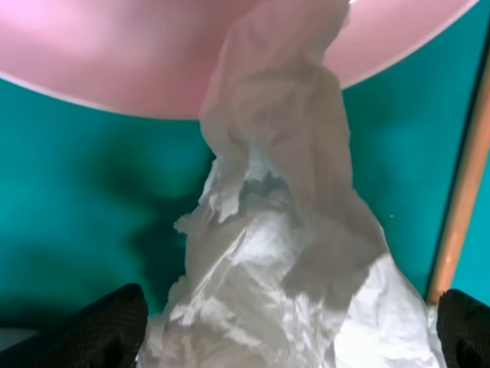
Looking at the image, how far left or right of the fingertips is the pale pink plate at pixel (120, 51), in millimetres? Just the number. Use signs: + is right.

-44

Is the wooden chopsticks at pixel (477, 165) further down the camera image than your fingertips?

no

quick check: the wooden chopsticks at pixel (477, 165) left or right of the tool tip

right

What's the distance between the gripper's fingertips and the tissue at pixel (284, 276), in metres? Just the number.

0.010

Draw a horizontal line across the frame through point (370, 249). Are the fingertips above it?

no

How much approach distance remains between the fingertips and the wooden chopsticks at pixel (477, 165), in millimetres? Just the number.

34

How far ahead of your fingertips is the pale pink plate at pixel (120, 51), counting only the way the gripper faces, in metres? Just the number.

0.021

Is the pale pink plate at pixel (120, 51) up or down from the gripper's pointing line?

up

